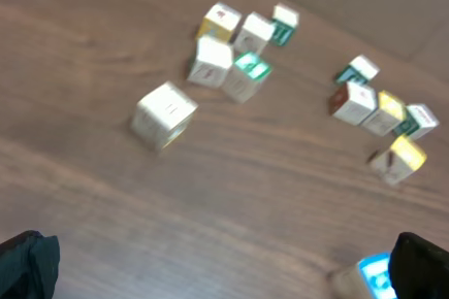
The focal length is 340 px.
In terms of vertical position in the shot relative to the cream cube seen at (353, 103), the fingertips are further down.
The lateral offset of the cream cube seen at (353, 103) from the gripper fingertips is 5.7 inches right.
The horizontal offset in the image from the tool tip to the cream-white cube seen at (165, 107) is 1.2 inches left.
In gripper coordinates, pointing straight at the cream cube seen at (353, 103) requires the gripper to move down.
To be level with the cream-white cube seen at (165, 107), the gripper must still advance 5.8 inches.
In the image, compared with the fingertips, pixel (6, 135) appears higher.
